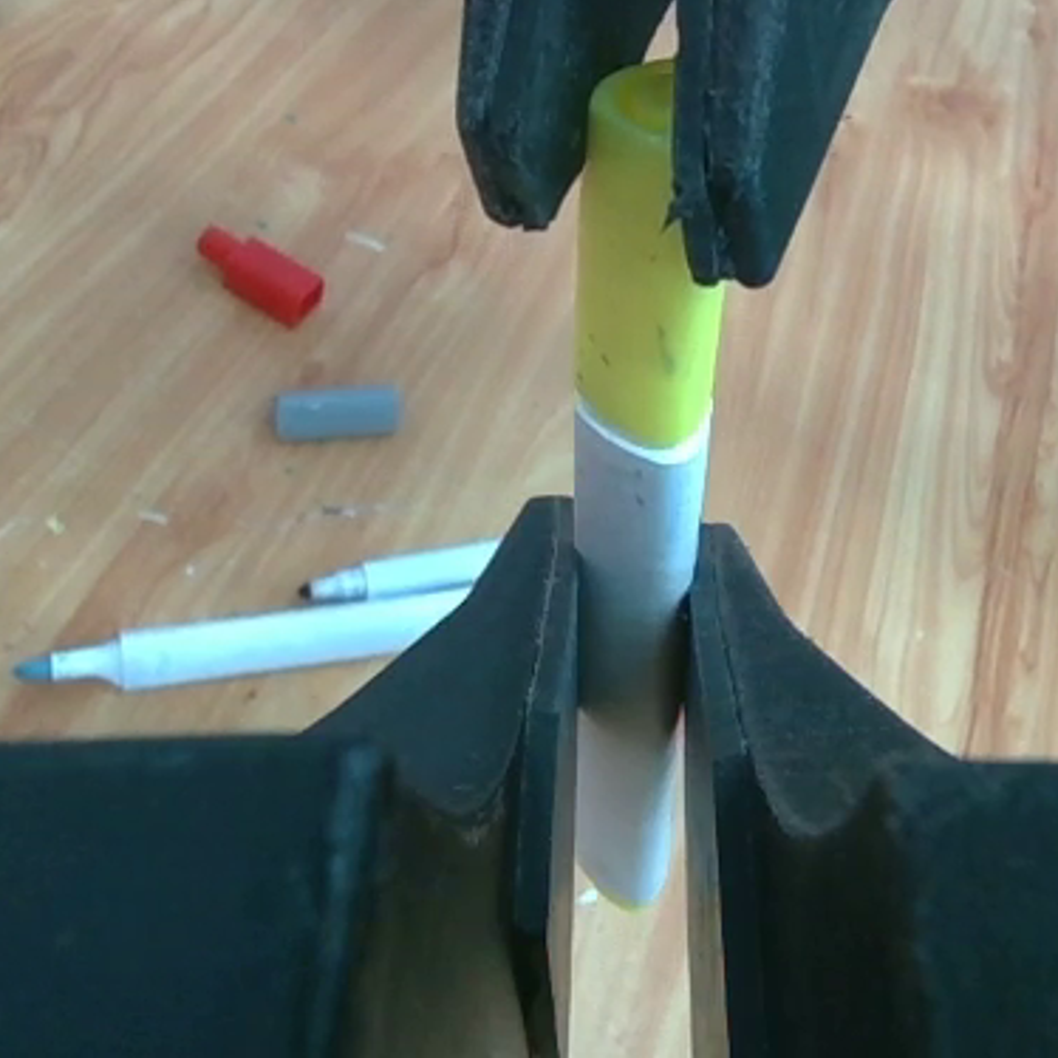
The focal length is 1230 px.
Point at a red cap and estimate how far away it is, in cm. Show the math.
Location: (264, 278)
Opposite edges: (199, 238), (315, 308)
Span in pixels = sqrt((315 - 199)^2 + (308 - 238)^2) = 135 px
Real span ≈ 3.7 cm
Distance from the camera = focal length * real span / span in pixels = 1230 * 3.7 / 135 = 33.7 cm
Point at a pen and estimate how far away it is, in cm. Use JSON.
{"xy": [431, 570], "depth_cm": 28.7}
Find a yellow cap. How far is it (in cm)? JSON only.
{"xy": [649, 315], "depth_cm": 9.4}
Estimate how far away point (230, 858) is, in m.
0.033
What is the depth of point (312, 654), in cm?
26.7
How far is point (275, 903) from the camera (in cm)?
3.4
